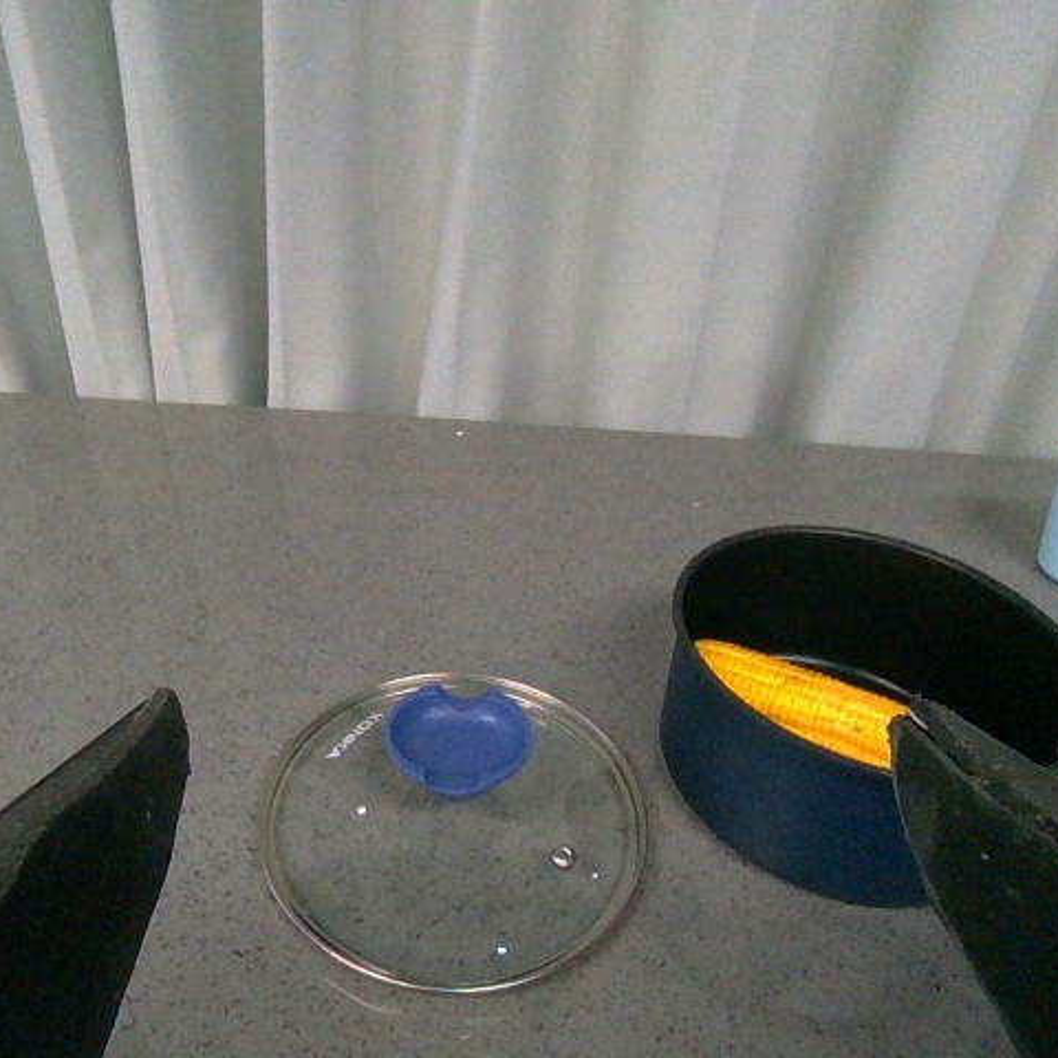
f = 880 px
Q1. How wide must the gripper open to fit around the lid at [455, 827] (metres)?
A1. 0.165 metres

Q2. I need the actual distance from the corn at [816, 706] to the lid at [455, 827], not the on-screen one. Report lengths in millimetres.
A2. 162 millimetres

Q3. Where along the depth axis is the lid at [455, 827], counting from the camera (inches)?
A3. 15.2 inches

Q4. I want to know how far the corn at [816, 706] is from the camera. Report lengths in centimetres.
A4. 36.6 centimetres

